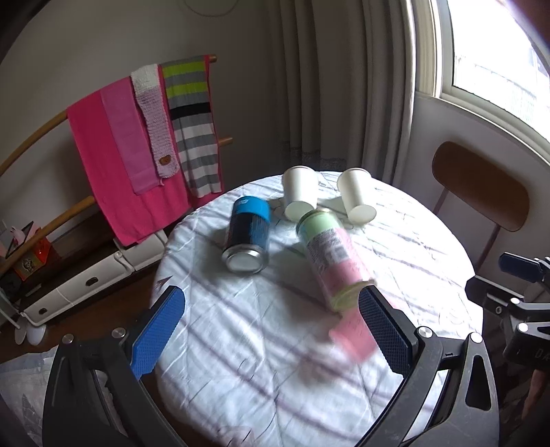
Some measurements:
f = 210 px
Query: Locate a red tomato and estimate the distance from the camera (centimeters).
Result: I can't see the red tomato here.
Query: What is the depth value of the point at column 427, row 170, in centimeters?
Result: 68.5 cm
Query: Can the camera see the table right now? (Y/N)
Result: Y
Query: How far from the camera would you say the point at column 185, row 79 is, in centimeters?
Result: 74.7 cm
